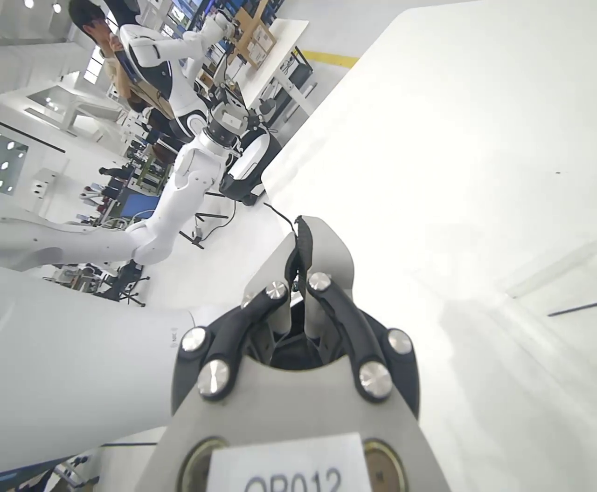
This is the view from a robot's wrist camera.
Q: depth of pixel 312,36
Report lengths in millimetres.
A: It's roughly 2569 mm from the lens.
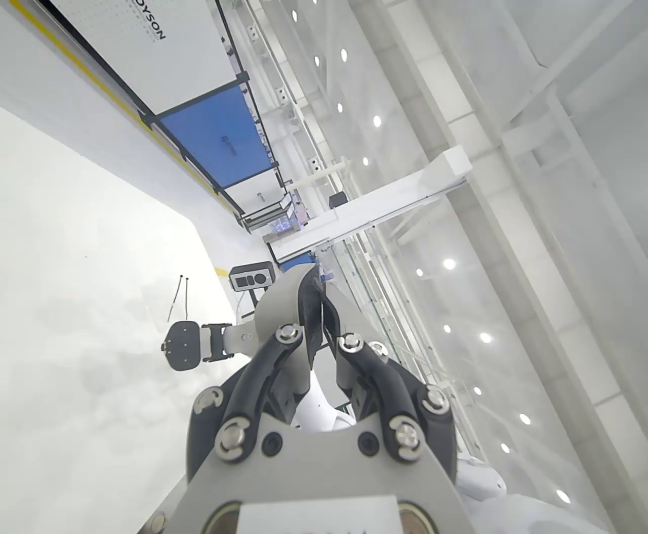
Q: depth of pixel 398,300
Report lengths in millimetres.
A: It's roughly 4924 mm from the lens.
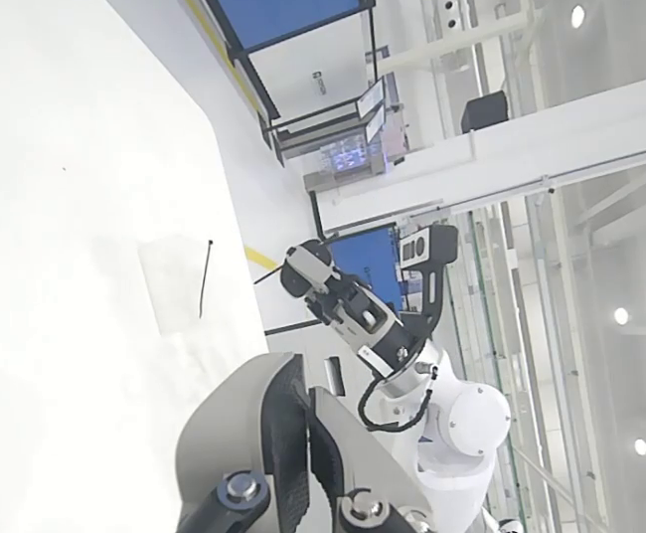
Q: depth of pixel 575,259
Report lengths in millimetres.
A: It's roughly 4303 mm from the lens.
